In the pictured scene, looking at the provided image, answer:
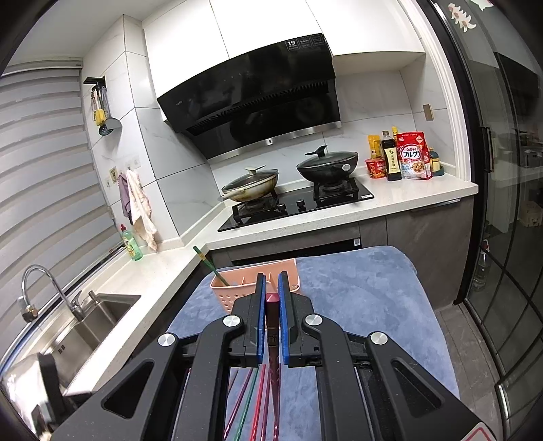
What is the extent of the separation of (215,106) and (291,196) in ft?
2.15

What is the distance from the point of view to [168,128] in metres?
0.98

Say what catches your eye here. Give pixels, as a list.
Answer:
- dark maroon chopstick (271, 300)

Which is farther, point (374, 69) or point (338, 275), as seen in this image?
point (374, 69)

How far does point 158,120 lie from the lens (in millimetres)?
902

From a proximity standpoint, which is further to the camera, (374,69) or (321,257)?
(374,69)

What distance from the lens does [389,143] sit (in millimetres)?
895

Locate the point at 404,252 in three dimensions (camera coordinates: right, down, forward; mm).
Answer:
(591, 108, 813)

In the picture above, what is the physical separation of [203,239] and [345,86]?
1.23 m

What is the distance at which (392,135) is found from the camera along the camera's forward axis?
3.083 ft

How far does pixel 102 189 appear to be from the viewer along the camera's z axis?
0.94 meters

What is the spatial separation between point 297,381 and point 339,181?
896 mm

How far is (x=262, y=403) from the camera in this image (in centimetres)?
28.1

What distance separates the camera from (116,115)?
74.7cm

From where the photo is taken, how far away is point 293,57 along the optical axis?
711 mm

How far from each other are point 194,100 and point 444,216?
1.32m

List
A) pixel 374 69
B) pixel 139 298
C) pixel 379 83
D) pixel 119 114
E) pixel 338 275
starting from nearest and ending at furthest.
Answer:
1. pixel 338 275
2. pixel 139 298
3. pixel 119 114
4. pixel 374 69
5. pixel 379 83

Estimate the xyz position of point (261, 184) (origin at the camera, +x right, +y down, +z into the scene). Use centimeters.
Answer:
(-5.5, -21.4, 101.9)
